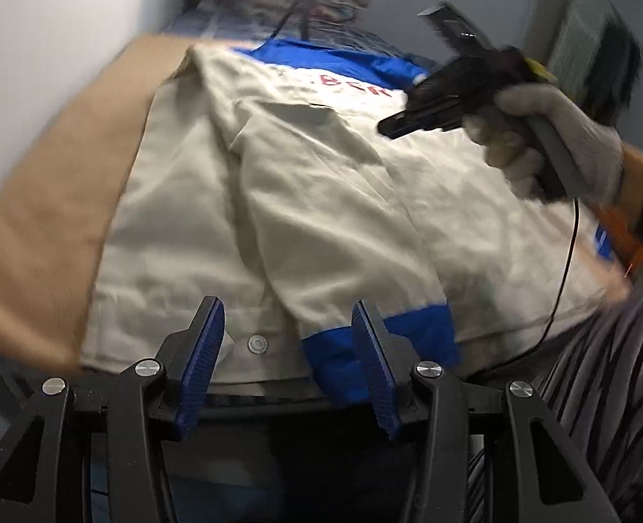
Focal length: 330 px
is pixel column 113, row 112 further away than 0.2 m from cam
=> yes
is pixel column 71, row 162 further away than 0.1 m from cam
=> yes
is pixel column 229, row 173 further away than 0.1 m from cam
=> yes
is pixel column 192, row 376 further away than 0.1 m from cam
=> no
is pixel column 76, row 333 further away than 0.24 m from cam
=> no
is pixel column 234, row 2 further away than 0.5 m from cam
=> yes
